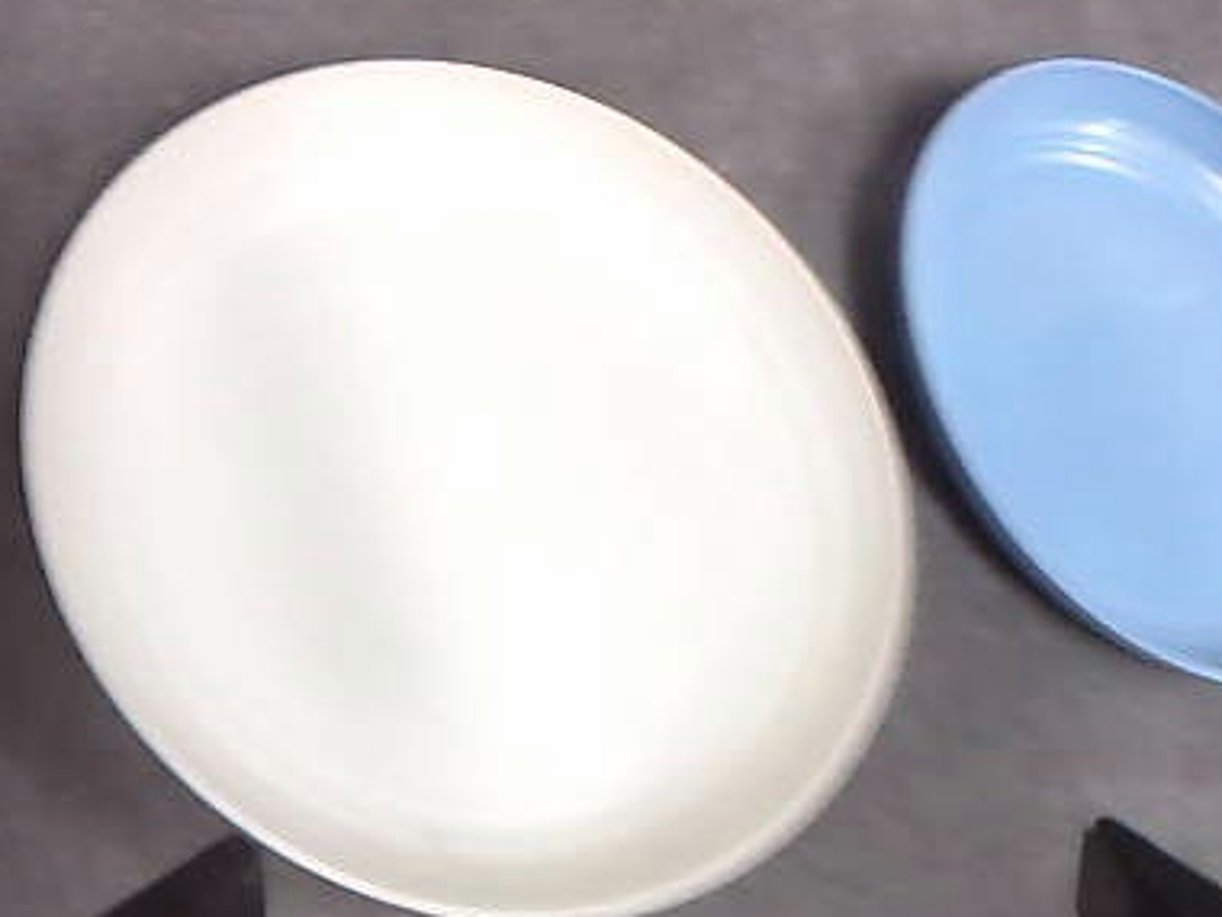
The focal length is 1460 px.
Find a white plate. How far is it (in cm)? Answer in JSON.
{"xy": [464, 468], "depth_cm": 34.6}
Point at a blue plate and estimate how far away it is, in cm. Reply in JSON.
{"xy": [1178, 381], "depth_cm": 46.2}
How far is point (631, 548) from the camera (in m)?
0.357
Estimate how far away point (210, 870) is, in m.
0.112
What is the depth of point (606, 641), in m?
0.345
